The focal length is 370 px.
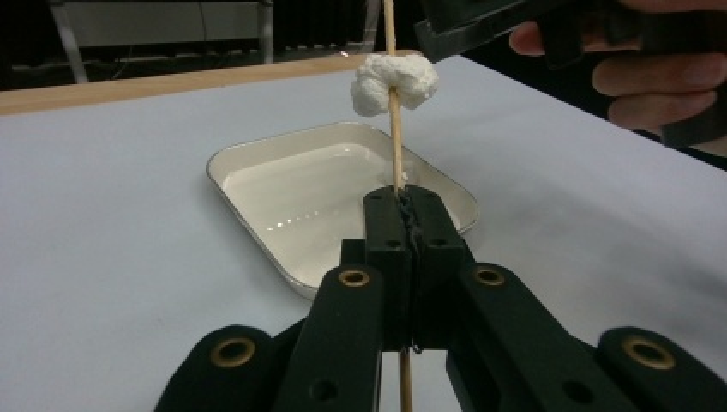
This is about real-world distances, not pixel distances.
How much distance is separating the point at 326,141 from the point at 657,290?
26.6 cm

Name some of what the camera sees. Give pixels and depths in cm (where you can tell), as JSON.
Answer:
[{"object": "thin wooden skewer", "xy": [395, 146]}, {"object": "white tray", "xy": [258, 169], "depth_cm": 28.6}]

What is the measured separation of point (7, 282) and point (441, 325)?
0.221 m

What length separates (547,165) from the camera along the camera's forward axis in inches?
14.28

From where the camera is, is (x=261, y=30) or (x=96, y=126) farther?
(x=261, y=30)

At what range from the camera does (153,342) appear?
0.566 ft

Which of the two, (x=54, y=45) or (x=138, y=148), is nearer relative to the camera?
(x=138, y=148)

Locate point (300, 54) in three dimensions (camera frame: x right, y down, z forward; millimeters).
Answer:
(-395, -959, 2338)

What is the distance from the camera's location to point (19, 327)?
6.65 inches

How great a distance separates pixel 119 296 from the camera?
18.8cm

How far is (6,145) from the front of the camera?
268mm

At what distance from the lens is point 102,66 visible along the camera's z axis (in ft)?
5.540

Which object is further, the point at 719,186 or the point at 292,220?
the point at 719,186

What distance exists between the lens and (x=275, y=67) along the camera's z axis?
0.502m

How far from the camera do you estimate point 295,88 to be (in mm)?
415

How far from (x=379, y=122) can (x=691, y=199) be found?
30.8cm

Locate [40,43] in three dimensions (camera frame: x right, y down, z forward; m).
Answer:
(-1.354, -0.681, 1.550)

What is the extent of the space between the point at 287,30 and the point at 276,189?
2.260 metres
